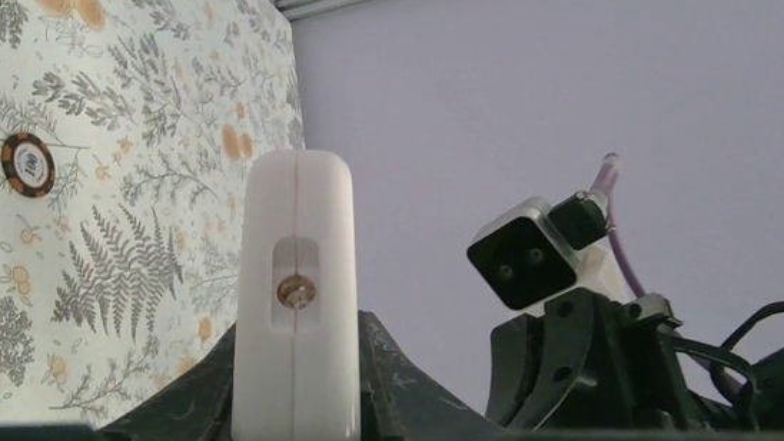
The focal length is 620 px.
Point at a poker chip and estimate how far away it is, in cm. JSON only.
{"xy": [26, 156], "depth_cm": 36.4}
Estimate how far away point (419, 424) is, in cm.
8.0
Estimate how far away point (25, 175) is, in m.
0.36
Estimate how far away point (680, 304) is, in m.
0.75
